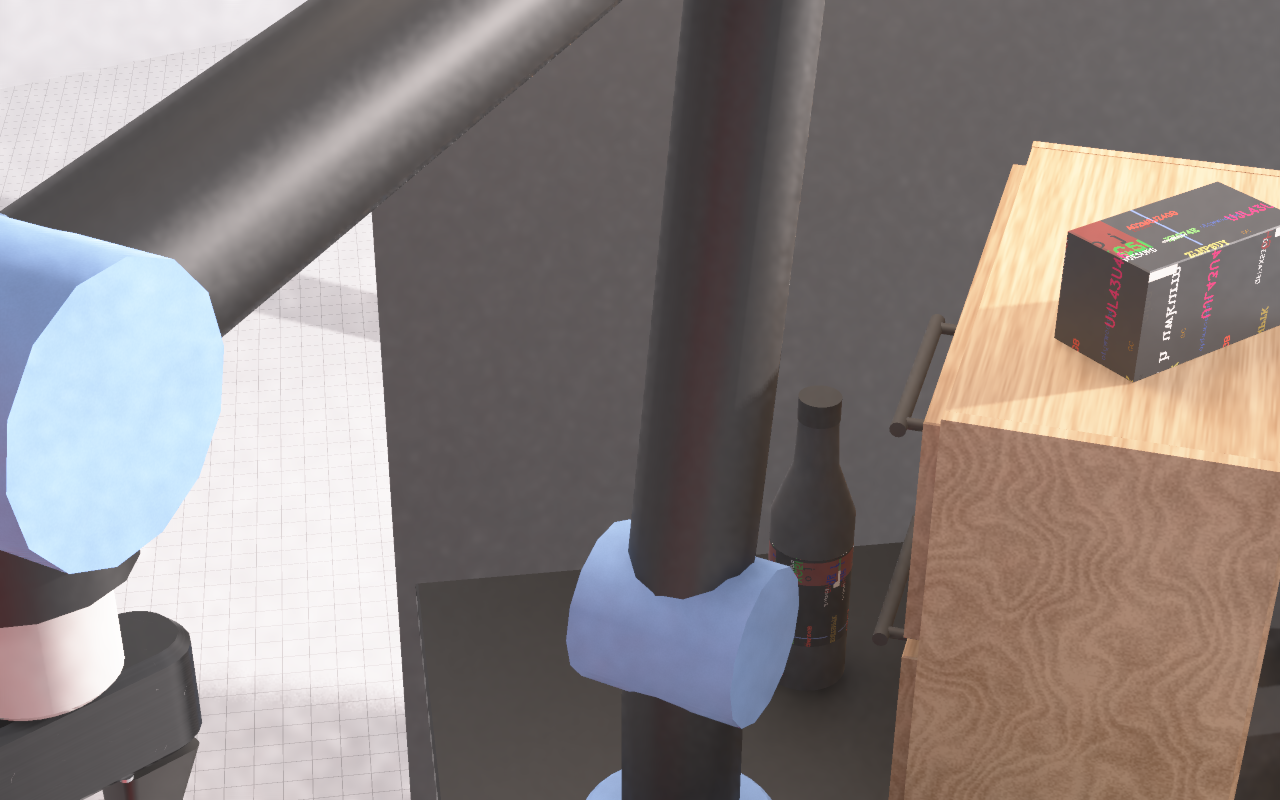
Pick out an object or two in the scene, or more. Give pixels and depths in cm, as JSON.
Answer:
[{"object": "box", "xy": [1171, 280], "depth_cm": 113.6}]

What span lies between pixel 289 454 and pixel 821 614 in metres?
1.729

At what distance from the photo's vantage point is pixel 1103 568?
1.138 metres

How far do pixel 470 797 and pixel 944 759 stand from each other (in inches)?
12.97

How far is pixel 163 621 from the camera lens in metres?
0.709

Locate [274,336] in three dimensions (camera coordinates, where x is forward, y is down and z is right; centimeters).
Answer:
(334.0, -10.6, -60.9)

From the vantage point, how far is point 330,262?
357.8 centimetres

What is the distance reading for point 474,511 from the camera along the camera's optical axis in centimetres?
194.2

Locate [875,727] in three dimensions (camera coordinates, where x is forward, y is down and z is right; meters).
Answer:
(1.425, 0.233, 0.167)

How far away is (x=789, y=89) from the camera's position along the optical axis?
1.063 metres

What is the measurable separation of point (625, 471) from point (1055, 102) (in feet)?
1.748

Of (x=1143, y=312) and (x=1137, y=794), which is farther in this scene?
(x=1137, y=794)

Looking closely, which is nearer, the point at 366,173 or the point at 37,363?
the point at 37,363

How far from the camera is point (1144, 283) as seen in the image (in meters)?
1.127

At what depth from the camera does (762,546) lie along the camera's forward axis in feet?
6.618

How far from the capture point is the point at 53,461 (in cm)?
58.3

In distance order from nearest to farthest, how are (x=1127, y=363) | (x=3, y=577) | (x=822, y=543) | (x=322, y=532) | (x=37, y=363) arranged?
1. (x=37, y=363)
2. (x=3, y=577)
3. (x=1127, y=363)
4. (x=822, y=543)
5. (x=322, y=532)

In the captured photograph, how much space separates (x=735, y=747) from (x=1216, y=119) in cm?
90.9
